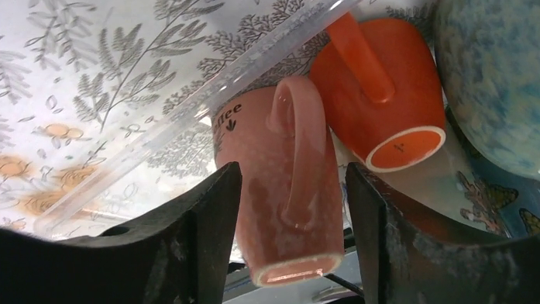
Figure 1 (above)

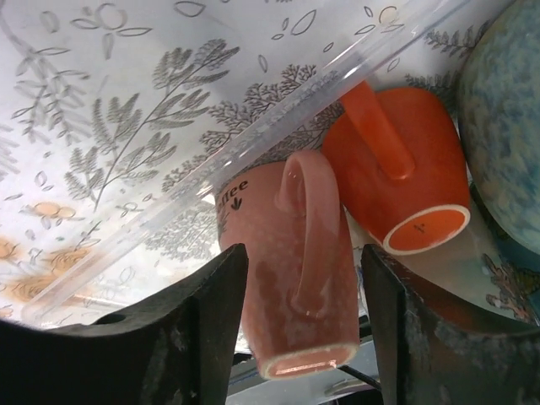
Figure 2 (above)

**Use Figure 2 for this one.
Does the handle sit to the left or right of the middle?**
right

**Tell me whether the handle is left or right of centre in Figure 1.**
right

